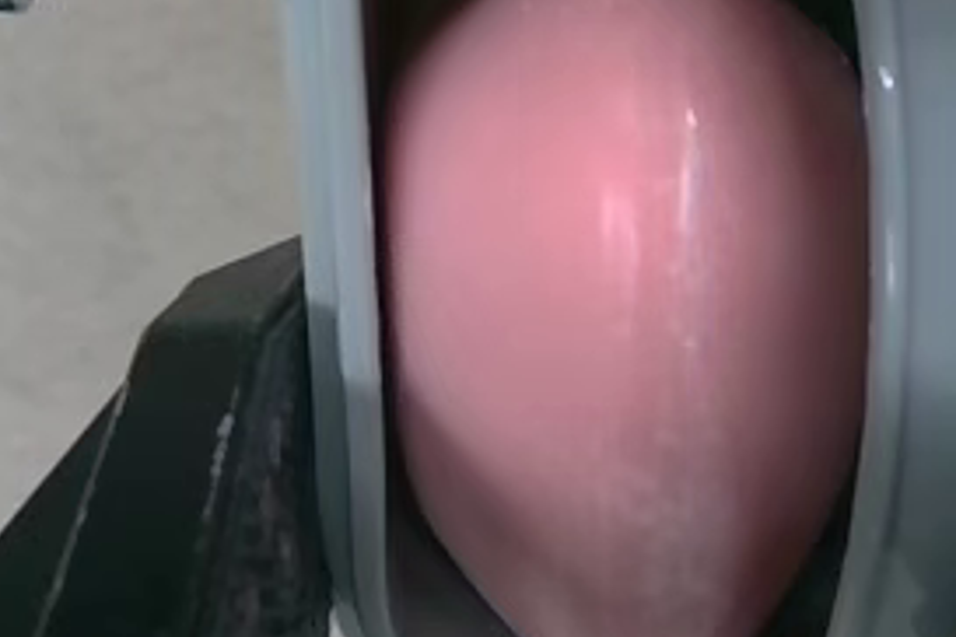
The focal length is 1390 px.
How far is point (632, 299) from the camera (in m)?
0.06
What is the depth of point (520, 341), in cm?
6.5
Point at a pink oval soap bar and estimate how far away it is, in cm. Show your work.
Location: (625, 173)
Edge pixels: (390, 311), (863, 311)
Apparent size = 863 − 390 = 473 px
Real size ≈ 2.3 cm
Depth = focal length × real size / apparent size = 1390 × 2.3 / 473 = 6.8 cm
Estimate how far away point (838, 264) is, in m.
0.06
